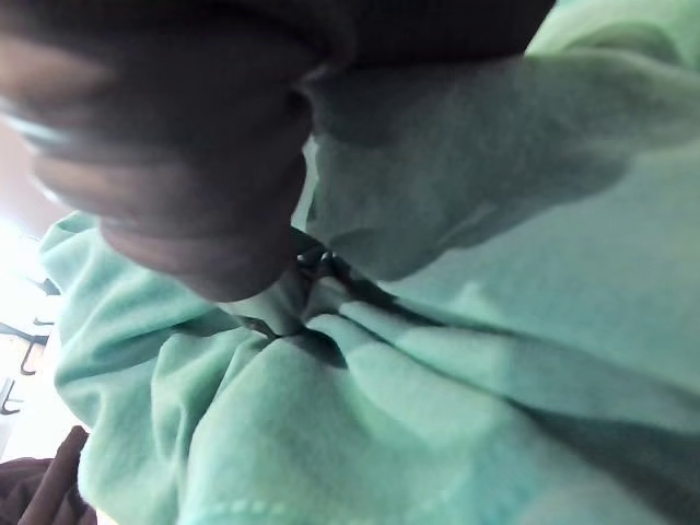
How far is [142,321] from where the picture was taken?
103 millimetres

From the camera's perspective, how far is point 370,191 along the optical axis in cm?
8.8

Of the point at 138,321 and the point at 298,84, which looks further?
the point at 138,321

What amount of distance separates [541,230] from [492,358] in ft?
0.096

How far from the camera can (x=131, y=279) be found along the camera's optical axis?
107 millimetres

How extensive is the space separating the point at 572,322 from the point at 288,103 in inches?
2.63

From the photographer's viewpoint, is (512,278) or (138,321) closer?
(512,278)

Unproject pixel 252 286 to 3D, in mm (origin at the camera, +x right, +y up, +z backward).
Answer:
(-20, -2, -83)

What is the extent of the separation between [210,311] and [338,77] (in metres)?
0.072

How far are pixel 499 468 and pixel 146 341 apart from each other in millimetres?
99

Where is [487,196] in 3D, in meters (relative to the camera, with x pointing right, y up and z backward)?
(0.035, 0.019, -0.079)

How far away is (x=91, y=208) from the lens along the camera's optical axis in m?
0.063

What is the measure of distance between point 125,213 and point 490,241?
0.074 m

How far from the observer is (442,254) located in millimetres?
81

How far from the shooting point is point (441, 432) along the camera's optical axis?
6.8 cm

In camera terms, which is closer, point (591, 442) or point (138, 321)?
point (591, 442)

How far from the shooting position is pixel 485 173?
0.081m

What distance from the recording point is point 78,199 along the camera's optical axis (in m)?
0.061

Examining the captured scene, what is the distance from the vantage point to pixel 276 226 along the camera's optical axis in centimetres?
7.6

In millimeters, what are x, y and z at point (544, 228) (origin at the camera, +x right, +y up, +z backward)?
(45, 11, -74)

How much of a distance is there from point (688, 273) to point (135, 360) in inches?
5.33
